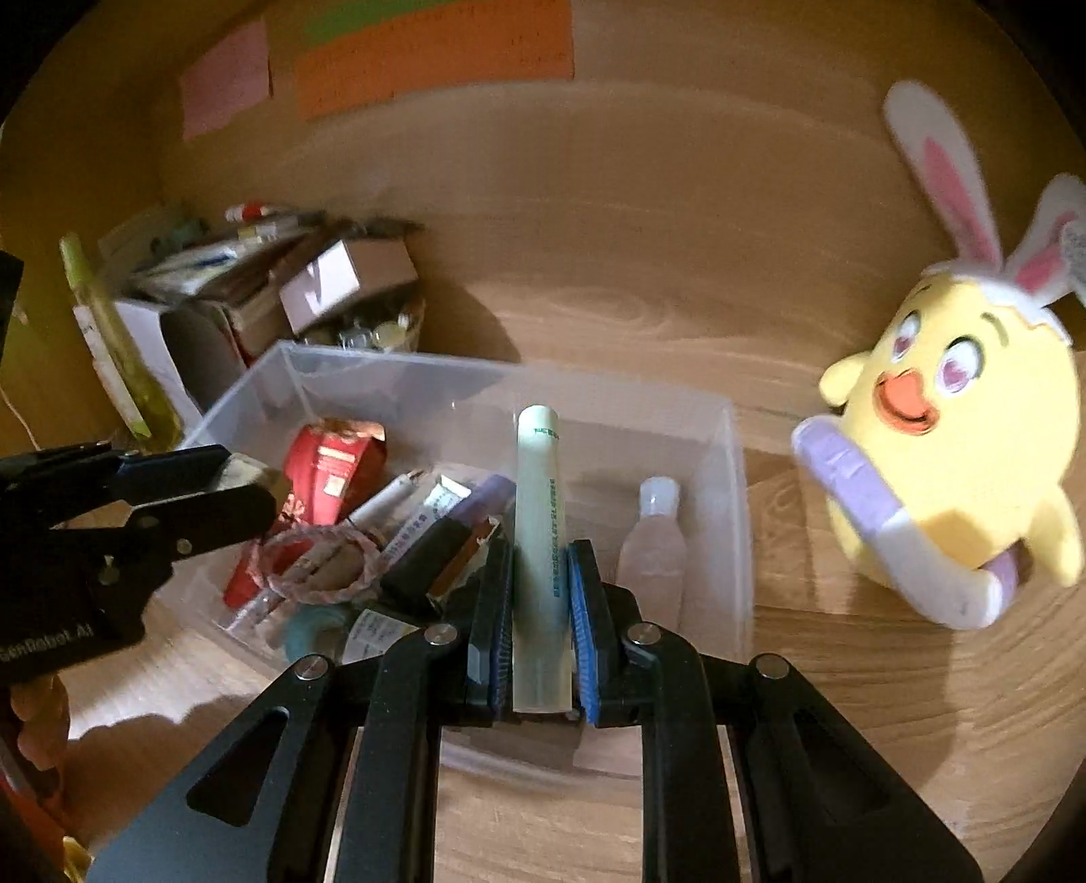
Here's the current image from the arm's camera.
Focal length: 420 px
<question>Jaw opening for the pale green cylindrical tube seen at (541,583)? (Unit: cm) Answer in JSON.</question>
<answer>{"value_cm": 1.4}</answer>
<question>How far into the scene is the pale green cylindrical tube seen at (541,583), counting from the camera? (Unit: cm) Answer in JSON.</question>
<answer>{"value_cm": 11.0}</answer>
